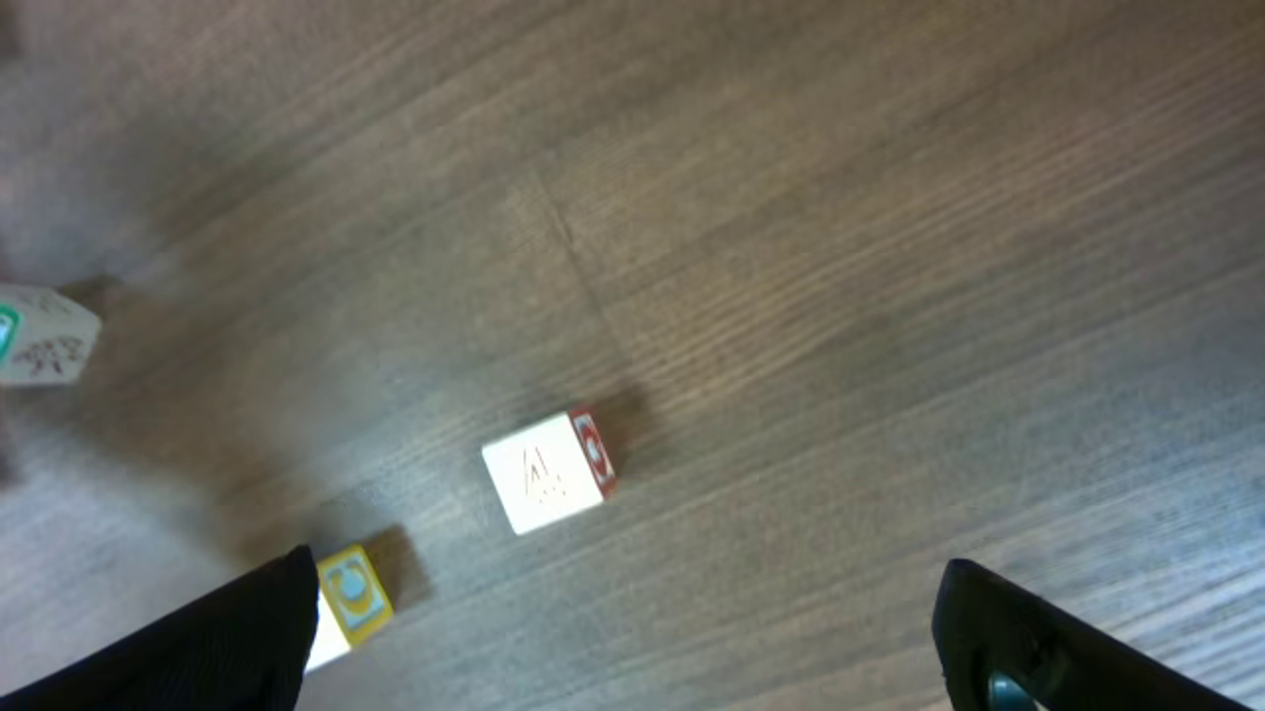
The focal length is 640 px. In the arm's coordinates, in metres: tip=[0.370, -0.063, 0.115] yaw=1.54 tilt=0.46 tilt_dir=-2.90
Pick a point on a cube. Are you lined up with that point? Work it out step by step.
Cube: at (550, 471)
Spot straight below the gripper: (676, 460)
Offset right in the image ≈ -0.036 m
Offset up in the image ≈ 0.001 m
Image right, in the arm's axes = (cos(yaw), sin(yaw)) = (cos(1.54), sin(1.54)) = (0.031, 1.000)
Image up, in the arm's axes = (-sin(yaw), cos(yaw)) = (-1.000, 0.031)
Move = offset right * image right + offset up * image up = -0.036 * (0.031, 1.000) + 0.001 * (-1.000, 0.031) = (-0.002, -0.036) m
Target = tip + move = (0.370, -0.063) + (-0.002, -0.036) = (0.368, -0.099) m
Distance to move = sqrt((-0.002)^2 + (-0.036)^2) = 0.036 m
Lined up (within 0.02 m)? 0.036 >= 0.02, so no
